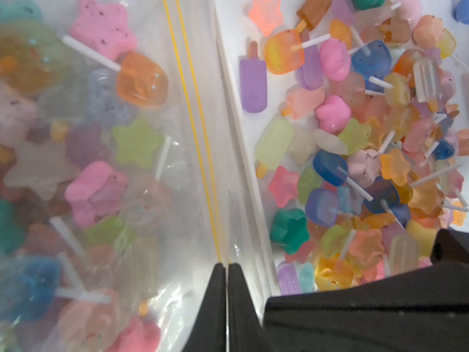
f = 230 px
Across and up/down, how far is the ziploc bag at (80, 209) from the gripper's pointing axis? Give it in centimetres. left 5.9 centimetres, up 2.8 centimetres
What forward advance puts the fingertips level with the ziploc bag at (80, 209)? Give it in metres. approx. 0.006 metres
